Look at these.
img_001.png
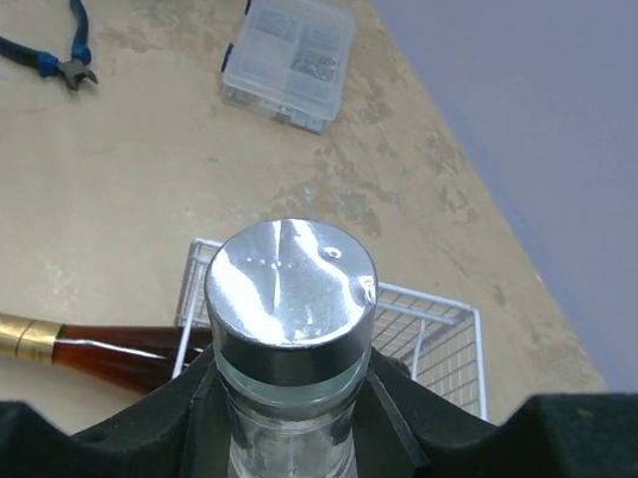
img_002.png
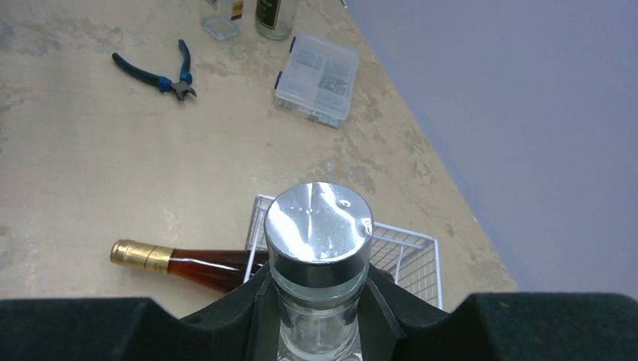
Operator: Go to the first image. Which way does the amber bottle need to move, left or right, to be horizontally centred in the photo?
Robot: Right
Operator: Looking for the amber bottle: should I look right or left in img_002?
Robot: Left
